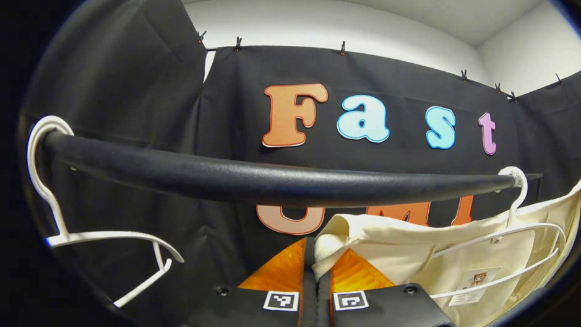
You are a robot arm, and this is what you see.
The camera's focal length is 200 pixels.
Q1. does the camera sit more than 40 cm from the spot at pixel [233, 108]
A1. Yep

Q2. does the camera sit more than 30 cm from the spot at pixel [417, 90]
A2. Yep

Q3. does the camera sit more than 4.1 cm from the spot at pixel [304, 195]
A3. Yep

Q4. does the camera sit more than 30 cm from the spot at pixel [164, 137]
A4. Yep

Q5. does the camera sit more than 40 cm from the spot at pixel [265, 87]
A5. Yep

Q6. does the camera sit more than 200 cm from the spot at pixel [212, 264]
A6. Nope

